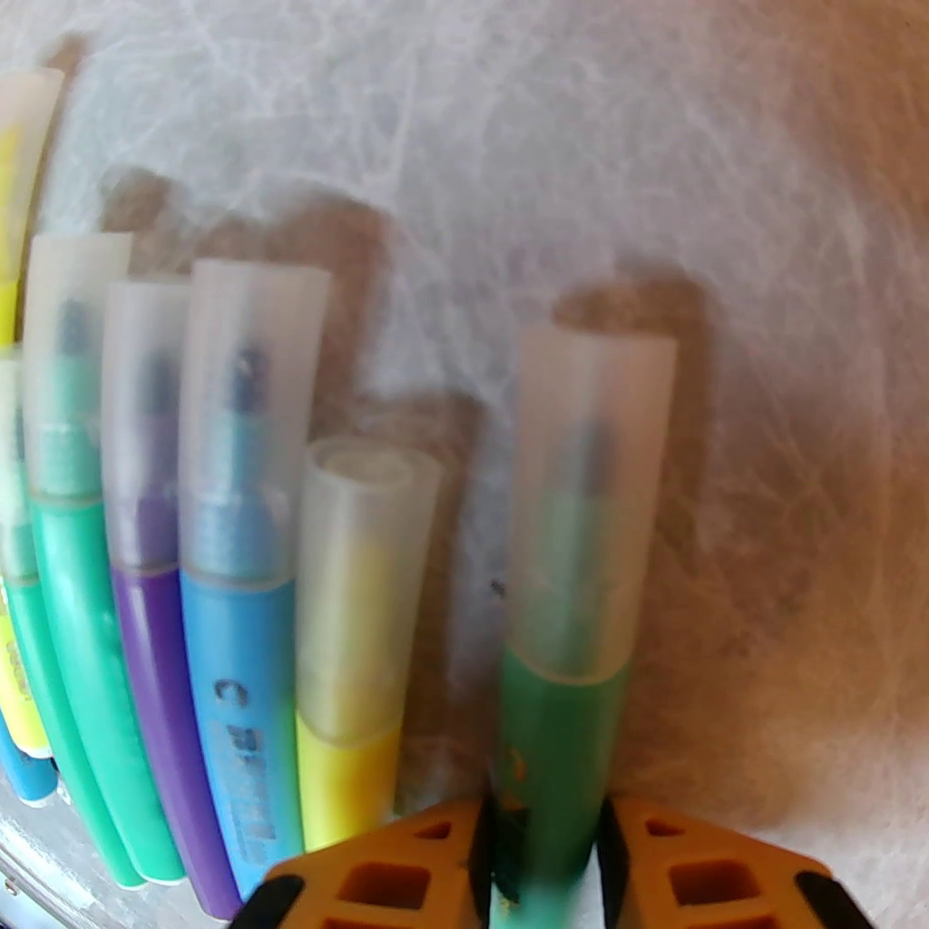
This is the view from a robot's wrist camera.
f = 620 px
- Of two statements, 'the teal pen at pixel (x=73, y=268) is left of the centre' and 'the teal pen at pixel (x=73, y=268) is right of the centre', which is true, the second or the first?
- the first
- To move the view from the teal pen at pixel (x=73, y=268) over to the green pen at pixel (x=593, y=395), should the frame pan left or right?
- right
